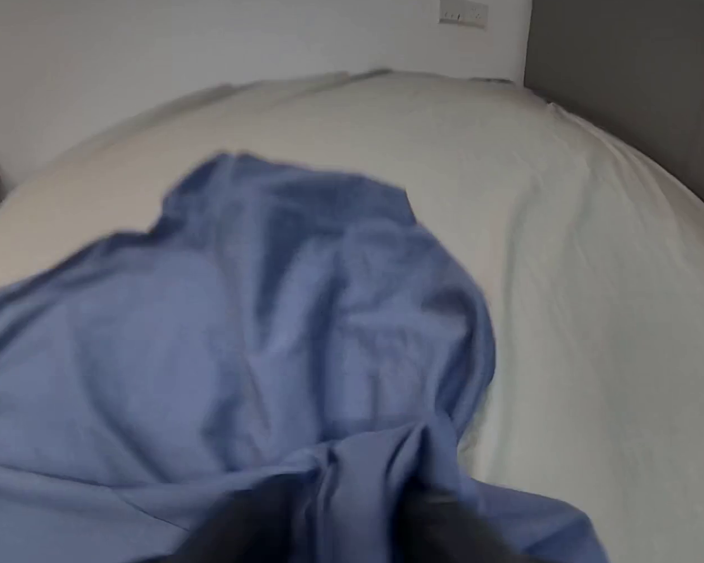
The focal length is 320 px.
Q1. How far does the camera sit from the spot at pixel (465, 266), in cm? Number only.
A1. 21.3

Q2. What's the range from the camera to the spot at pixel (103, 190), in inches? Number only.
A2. 15.8

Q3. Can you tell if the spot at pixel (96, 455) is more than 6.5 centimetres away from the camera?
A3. Yes.

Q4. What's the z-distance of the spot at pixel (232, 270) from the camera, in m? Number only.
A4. 0.187

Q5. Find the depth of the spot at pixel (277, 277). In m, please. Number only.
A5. 0.183

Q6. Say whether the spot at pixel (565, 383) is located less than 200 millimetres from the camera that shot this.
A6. Yes.

